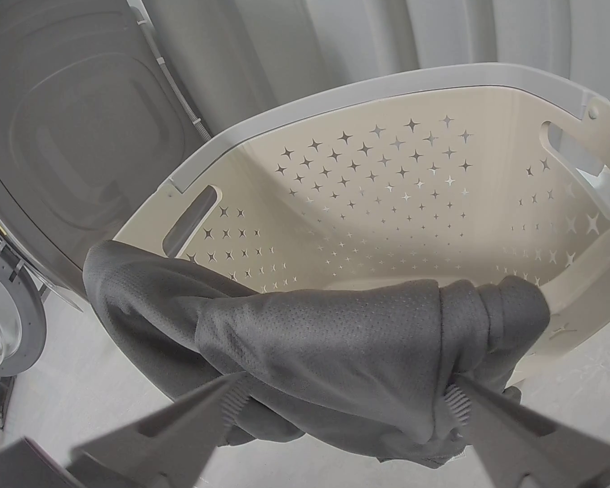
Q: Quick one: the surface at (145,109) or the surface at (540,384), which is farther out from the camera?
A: surface at (145,109)
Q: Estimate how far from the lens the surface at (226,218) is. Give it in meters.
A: 0.30
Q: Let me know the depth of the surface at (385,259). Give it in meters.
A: 0.40
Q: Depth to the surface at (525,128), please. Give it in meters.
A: 0.15
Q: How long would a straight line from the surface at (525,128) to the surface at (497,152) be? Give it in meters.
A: 0.05
